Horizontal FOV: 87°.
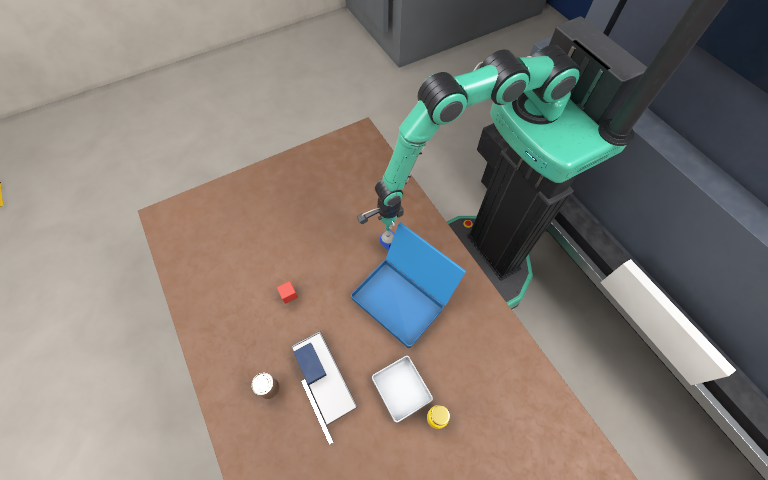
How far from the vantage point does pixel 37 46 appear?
2607 mm

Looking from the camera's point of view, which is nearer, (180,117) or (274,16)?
(180,117)

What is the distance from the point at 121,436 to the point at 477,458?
1.673 metres

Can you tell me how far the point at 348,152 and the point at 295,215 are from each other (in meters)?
0.361

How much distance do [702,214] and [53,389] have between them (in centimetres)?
287.8

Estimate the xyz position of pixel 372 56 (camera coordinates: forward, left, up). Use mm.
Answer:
(3152, 90, 1431)

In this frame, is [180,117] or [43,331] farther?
[180,117]

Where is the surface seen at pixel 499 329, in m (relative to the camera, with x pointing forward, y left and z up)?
(1.320, -0.377, -0.292)

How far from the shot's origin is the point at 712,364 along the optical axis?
1.394 metres

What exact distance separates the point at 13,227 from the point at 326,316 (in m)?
2.303

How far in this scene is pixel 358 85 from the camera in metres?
2.996

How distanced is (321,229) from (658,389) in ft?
5.943

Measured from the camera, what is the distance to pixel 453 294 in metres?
1.378

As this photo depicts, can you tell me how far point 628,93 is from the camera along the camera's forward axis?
1.042 metres

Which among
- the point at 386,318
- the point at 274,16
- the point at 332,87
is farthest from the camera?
the point at 274,16

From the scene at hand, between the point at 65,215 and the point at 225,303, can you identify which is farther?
the point at 65,215

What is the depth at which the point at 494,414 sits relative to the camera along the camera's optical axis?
3.927 ft

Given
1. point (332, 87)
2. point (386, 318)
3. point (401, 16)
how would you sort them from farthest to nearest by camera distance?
point (332, 87), point (401, 16), point (386, 318)

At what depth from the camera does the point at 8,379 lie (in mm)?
1990

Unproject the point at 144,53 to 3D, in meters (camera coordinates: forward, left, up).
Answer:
(2.959, 1.753, 1.365)

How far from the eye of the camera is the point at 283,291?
52.42 inches

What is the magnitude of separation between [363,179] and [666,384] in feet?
5.864

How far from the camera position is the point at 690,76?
134.7cm
